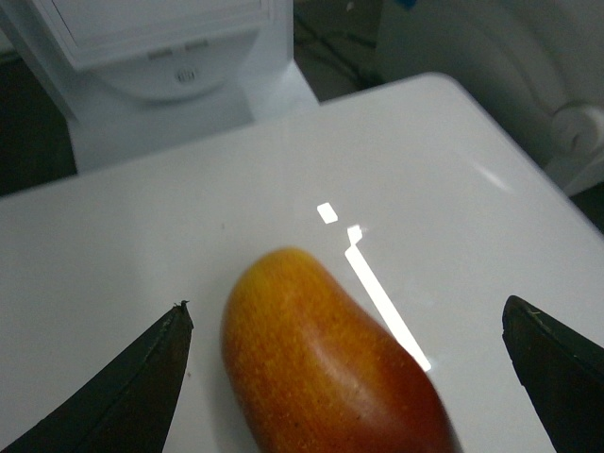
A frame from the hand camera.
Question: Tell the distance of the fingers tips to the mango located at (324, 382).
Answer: The gap is 0.030 m.

